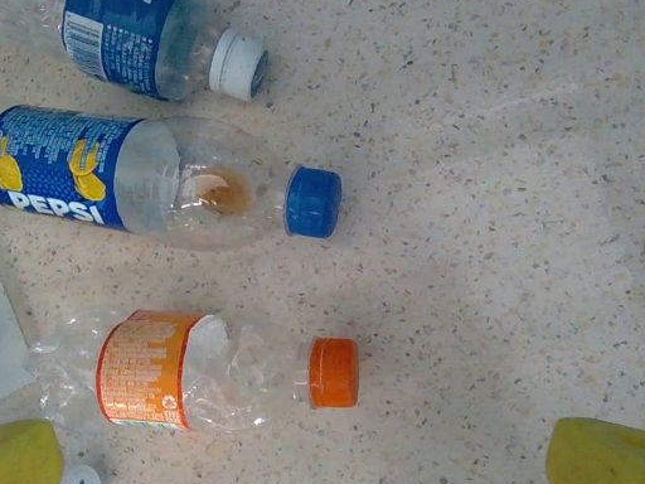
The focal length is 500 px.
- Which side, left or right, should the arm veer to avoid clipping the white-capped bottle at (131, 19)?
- right
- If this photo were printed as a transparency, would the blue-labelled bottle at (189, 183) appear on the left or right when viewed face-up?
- left
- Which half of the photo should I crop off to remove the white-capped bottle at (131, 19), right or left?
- left
